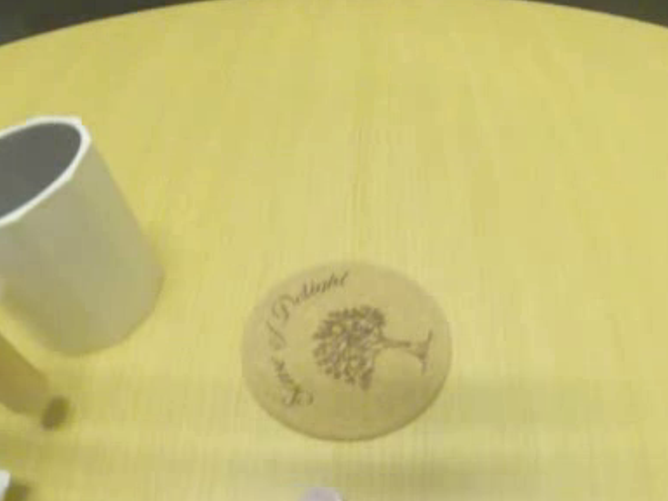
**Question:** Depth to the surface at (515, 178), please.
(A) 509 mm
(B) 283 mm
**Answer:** (B)

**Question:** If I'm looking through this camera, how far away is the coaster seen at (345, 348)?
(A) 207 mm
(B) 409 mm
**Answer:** (A)

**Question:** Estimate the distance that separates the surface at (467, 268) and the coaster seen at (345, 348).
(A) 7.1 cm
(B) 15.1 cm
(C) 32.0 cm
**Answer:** (A)

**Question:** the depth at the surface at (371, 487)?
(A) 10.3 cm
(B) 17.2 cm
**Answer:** (B)

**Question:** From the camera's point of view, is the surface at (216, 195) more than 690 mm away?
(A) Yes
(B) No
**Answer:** (B)

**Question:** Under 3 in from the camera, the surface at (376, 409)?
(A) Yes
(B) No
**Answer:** (B)

